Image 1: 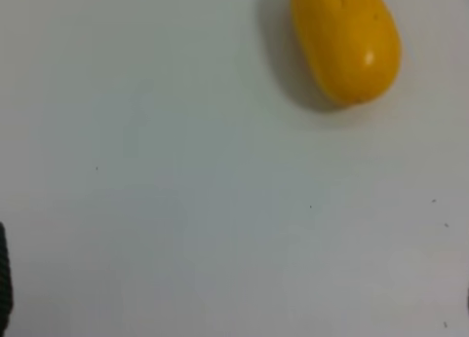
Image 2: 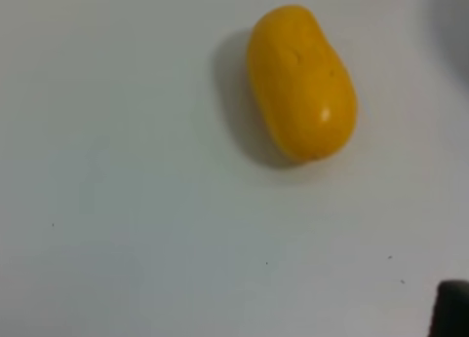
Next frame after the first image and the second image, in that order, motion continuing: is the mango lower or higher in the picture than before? lower
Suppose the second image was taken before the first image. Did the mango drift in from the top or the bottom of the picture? the bottom
